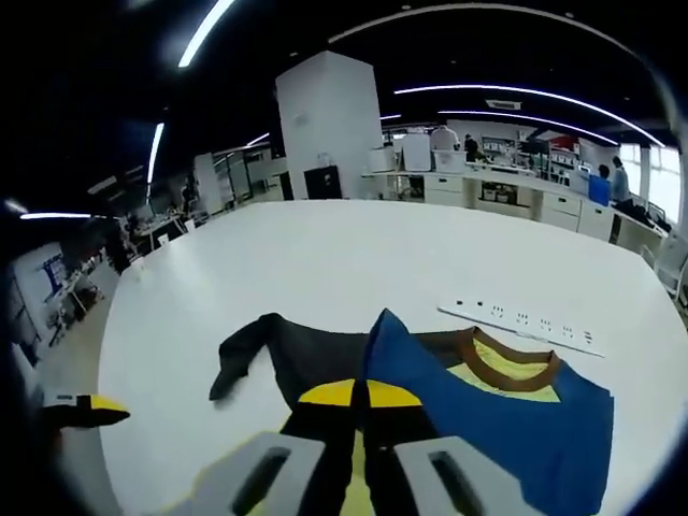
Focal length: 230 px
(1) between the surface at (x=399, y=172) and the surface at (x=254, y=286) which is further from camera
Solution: The surface at (x=399, y=172).
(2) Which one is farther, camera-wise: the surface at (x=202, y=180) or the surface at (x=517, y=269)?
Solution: The surface at (x=202, y=180).
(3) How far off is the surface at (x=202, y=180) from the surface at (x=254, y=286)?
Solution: 600.2 cm.
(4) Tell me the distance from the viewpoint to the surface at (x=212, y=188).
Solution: 474.1 cm.
